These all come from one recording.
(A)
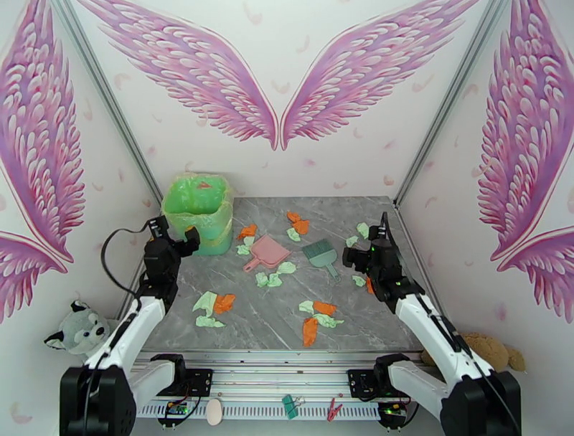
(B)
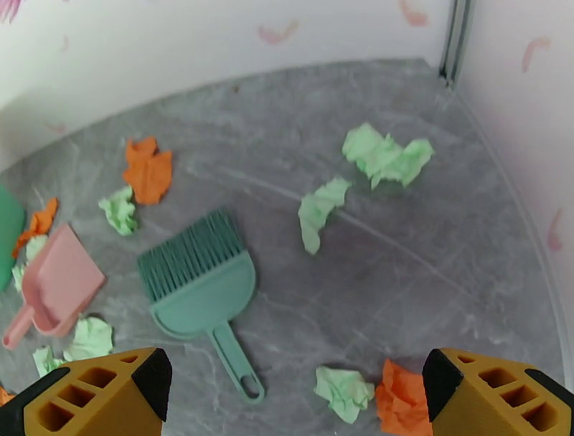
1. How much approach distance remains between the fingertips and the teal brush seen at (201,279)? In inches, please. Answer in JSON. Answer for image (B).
{"value_in": 7}
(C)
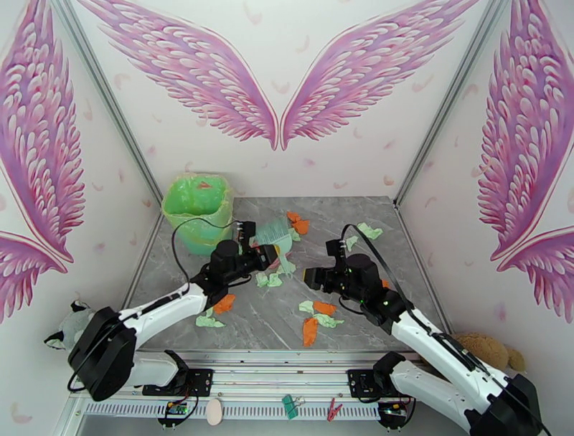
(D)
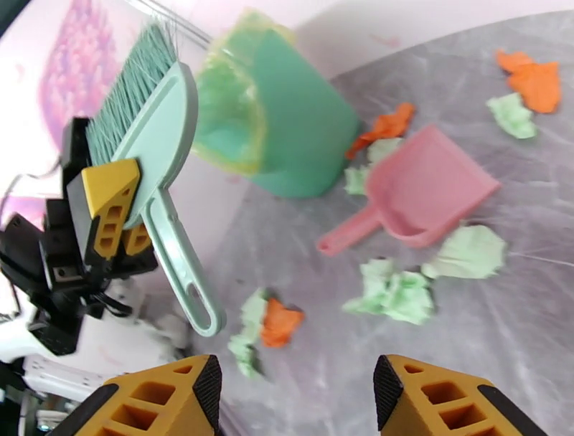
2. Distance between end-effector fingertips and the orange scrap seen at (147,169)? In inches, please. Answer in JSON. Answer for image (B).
{"value_in": 13}
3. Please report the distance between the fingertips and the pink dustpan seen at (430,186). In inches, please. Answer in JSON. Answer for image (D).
{"value_in": 11}
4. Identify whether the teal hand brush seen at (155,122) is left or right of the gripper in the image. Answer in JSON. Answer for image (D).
{"value": "left"}
